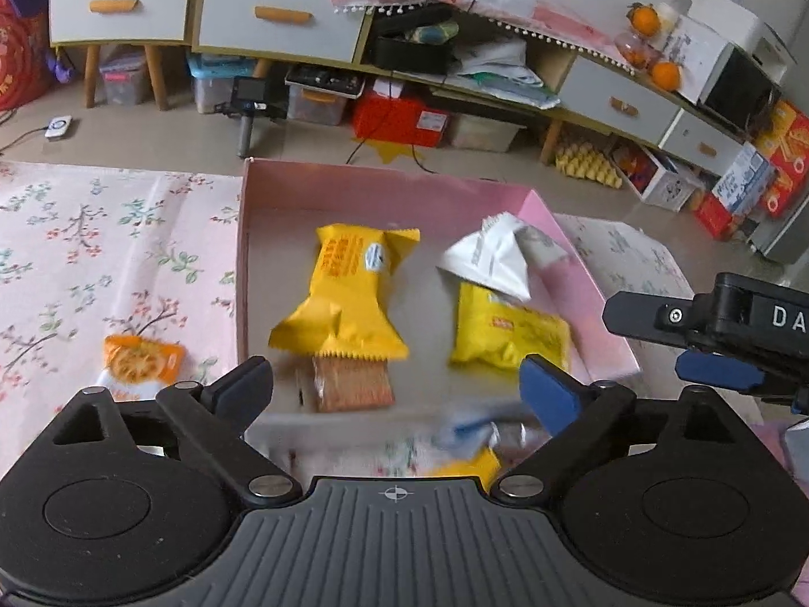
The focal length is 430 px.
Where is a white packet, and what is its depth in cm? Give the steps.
Pixel: (493, 257)
Opposite edges: (487, 288), (523, 221)
Apparent size = √((523 - 487)² + (288 - 221)²) = 76 px
Real size ≈ 5.4 cm
Distance = focal length × real size / apparent size = 430 × 5.4 / 76 = 30.6 cm
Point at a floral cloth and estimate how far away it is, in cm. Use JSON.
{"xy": [54, 259], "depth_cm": 23.0}
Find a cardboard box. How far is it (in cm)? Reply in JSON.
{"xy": [665, 184], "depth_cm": 129.8}
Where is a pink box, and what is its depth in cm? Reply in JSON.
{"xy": [289, 200], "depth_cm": 31.6}
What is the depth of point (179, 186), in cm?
31.3
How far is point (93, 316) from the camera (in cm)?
21.7
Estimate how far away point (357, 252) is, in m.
0.252
